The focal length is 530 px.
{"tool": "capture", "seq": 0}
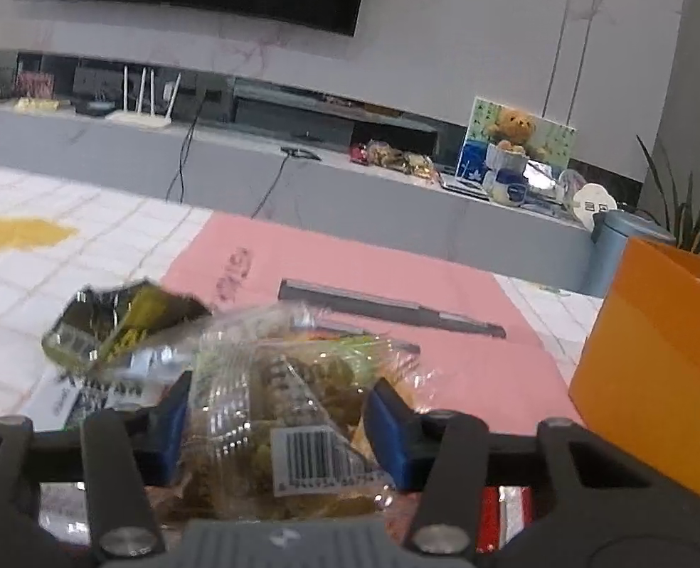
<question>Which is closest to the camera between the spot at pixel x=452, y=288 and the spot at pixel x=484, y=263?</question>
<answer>The spot at pixel x=452, y=288 sits closer.</answer>
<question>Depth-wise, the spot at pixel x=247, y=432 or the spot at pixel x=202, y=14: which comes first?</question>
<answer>Closer: the spot at pixel x=247, y=432</answer>
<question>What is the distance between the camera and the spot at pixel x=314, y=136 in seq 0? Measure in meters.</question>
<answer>That's 1.74 m.</answer>
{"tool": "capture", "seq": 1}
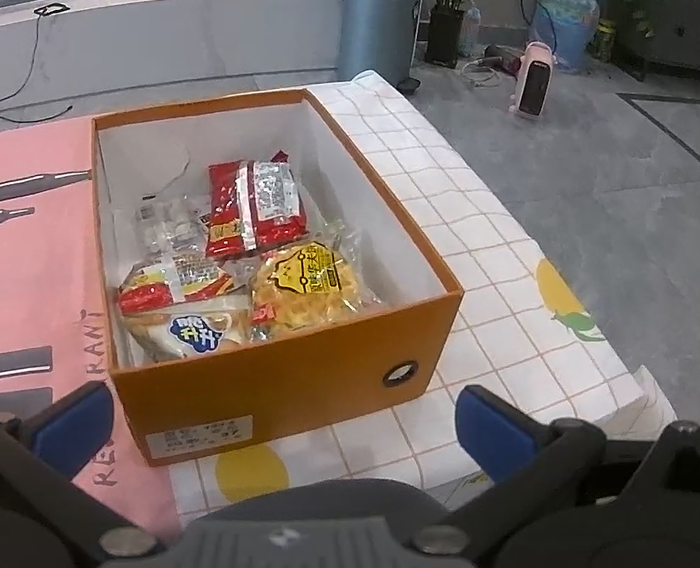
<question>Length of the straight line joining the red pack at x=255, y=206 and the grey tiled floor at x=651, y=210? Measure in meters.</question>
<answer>About 1.36 m apart.</answer>
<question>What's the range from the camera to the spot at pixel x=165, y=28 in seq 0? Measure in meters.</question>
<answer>The spot at pixel x=165, y=28 in seq 0 sits about 1.54 m away.</answer>
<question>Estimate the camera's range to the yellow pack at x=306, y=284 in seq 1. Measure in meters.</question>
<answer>Maybe 0.41 m.</answer>
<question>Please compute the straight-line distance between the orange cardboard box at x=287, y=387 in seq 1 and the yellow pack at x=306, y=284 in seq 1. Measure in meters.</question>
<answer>About 0.11 m, straight-line.</answer>
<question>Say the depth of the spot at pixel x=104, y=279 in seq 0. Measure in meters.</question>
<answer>Maybe 0.33 m.</answer>
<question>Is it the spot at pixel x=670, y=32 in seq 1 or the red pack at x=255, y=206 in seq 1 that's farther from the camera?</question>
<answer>Looks like the spot at pixel x=670, y=32 in seq 1.</answer>
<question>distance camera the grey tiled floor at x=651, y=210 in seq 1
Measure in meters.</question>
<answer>It's about 1.40 m away.</answer>
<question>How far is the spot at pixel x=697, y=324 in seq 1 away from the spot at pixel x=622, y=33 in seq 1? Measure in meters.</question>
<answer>Looks like 1.79 m.</answer>
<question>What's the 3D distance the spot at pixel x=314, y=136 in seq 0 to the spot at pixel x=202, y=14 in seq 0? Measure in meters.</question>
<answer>My estimate is 0.56 m.</answer>
